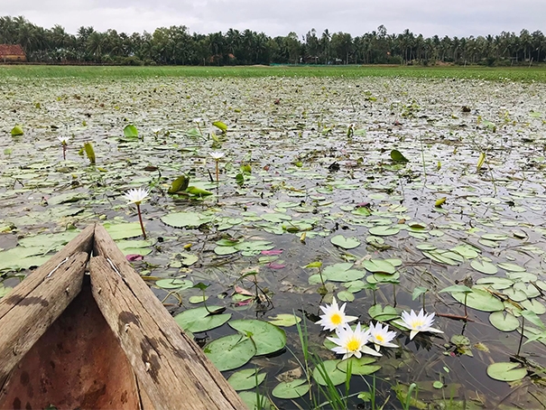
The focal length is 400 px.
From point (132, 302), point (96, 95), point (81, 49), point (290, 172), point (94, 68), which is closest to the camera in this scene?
point (132, 302)

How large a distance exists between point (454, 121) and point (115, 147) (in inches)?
186

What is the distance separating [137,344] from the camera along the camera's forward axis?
0.88 meters

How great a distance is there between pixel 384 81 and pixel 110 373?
652 inches

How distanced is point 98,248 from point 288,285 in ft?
2.40

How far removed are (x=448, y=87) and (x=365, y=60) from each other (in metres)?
58.1

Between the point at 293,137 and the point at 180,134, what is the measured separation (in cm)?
136

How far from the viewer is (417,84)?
14303mm

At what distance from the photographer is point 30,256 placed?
178cm

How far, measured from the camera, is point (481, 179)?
303cm

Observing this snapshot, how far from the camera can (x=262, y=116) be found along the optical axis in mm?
6277

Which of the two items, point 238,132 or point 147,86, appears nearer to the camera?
point 238,132

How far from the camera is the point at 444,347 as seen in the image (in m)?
1.26

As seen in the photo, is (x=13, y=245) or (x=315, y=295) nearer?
(x=315, y=295)

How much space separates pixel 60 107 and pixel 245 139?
14.9ft

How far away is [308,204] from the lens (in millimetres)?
2506

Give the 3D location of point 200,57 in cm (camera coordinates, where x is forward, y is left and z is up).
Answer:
(4880, 886, 1811)

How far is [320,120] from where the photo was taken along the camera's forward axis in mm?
5977

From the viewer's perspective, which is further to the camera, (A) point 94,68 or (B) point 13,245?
(A) point 94,68

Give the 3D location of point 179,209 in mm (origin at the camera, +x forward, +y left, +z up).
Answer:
(2437, 575, -30)

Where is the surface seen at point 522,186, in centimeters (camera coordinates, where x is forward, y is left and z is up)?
(283, -177, 13)

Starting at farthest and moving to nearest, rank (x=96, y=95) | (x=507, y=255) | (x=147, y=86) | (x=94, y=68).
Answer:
1. (x=94, y=68)
2. (x=147, y=86)
3. (x=96, y=95)
4. (x=507, y=255)

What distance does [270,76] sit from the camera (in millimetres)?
20297
